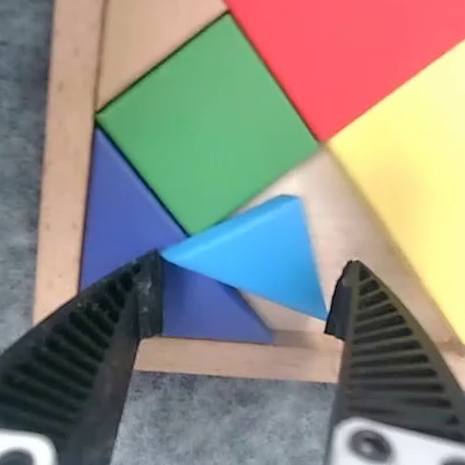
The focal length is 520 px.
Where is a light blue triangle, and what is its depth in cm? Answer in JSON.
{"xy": [261, 259], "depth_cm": 12.1}
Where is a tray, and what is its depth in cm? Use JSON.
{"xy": [76, 84], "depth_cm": 10.8}
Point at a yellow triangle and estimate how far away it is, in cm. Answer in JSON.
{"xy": [457, 177], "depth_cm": 12.4}
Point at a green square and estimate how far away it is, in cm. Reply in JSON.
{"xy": [203, 124], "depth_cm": 11.4}
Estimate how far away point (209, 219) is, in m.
0.12
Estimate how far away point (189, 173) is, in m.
0.12
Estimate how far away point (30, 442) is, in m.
0.07
